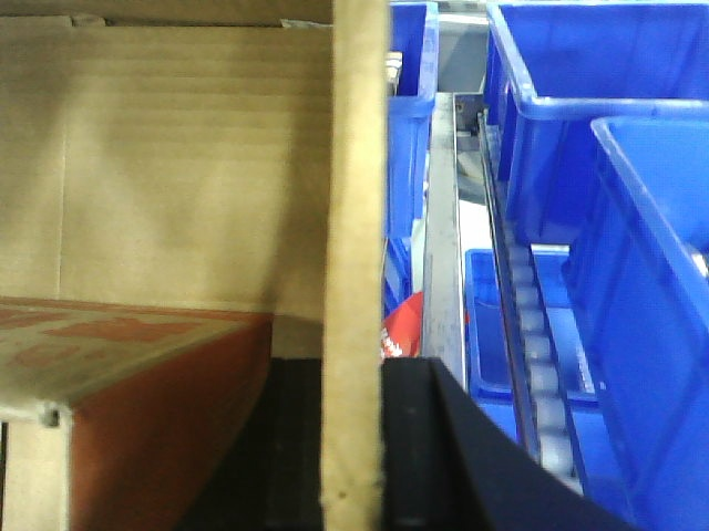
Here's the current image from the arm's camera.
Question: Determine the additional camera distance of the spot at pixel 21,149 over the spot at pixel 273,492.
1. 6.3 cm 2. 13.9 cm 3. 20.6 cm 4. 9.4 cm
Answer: 3

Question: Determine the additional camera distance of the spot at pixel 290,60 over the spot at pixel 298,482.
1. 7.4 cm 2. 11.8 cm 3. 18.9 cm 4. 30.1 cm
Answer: 3

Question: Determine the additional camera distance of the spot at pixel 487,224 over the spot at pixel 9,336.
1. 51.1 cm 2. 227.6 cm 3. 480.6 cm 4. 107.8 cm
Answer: 1

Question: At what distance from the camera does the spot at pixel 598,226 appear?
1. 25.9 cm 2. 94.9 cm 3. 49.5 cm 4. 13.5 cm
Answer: 3

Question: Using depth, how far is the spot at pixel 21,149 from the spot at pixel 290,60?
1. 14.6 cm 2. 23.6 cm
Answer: 1

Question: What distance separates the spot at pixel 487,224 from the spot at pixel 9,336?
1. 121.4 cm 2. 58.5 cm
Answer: 2

